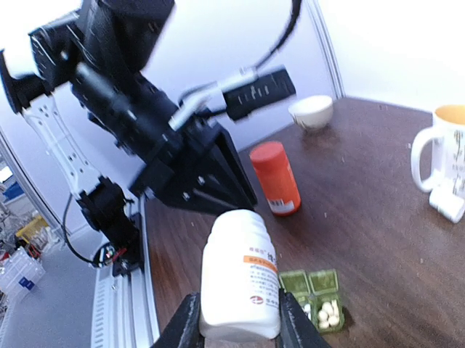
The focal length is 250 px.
Operator: Which way along the image's horizontal axis does the white cap at pixel 449,204 need to go to meet the white bottle at pixel 240,297? Reply with left or right.
Robot: left
Operator: Would carrying the white cap at pixel 449,204 to the white bottle at pixel 240,297 move it farther from the camera or closer to the camera?
Robot: closer
Operator: Is the orange bottle at pixel 269,157 less than 9.1 centimetres wide?
Robot: yes
Operator: Picture the camera frozen in place: which way must the pill box at pixel 314,288 move to reach the horizontal centre of the image?
Robot: left
